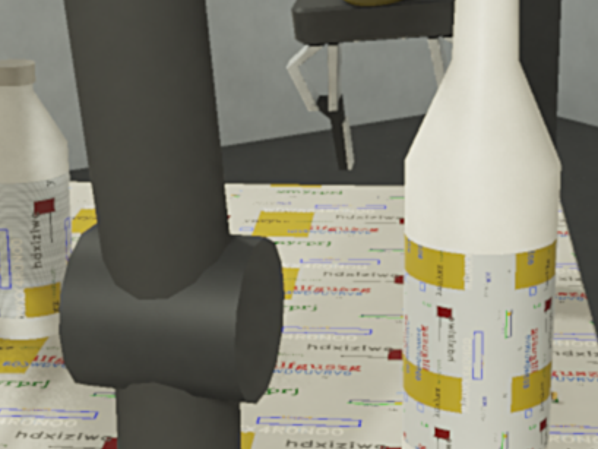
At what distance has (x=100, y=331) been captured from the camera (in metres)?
0.73

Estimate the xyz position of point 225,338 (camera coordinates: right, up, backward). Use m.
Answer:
(-0.032, -0.050, -0.711)

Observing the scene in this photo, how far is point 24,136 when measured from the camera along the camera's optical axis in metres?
1.07

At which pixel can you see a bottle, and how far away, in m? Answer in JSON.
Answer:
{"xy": [19, 208], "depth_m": 1.079}

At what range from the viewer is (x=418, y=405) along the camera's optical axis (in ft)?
2.69

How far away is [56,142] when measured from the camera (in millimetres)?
1088

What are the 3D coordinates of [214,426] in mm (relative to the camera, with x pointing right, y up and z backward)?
(-39, -94, -748)

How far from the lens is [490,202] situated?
0.77 m

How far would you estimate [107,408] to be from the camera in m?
0.99

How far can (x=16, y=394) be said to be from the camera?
1009 millimetres

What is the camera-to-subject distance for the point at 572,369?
1.05 m
